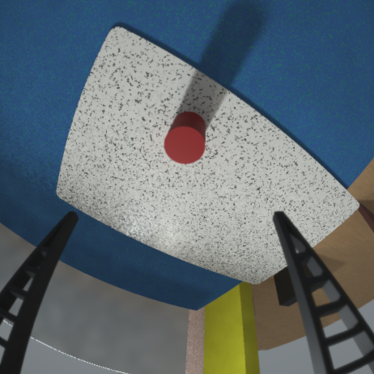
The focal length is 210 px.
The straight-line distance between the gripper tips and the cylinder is 9.2cm.
